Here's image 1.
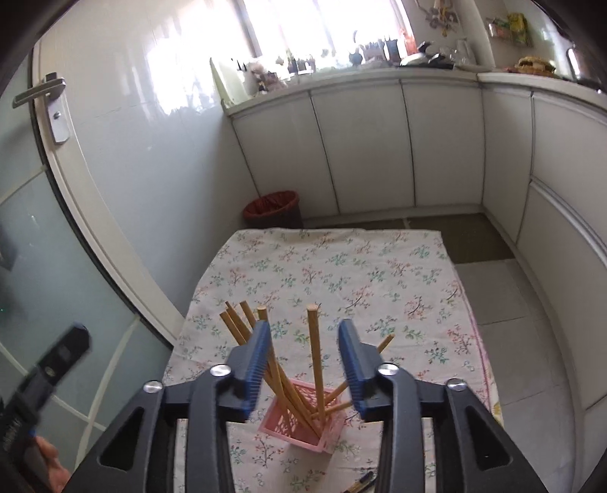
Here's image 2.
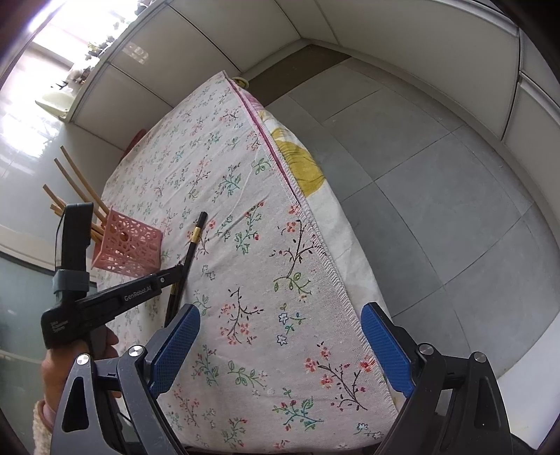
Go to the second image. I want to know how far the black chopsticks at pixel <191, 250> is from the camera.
Somewhere near 24.3 cm.
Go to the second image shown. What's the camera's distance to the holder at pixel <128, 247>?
The camera is 24.3 cm from the holder at pixel <128, 247>.
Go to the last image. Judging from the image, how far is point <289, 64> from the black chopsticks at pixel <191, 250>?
111.2 cm
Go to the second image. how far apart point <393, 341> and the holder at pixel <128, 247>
Estimated: 30.9 cm.
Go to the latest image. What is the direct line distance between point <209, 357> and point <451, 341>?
43.9 cm or so.
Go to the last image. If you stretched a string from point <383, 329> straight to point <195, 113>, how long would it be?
Somewhere around 51.0 cm.
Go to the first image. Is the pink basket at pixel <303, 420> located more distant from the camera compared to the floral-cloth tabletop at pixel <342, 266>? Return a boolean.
false
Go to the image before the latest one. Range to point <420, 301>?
About 39.2 cm from the camera.
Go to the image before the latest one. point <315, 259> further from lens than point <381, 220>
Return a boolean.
false
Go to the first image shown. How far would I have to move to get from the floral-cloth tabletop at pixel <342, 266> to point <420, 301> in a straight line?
roughly 19.5 cm
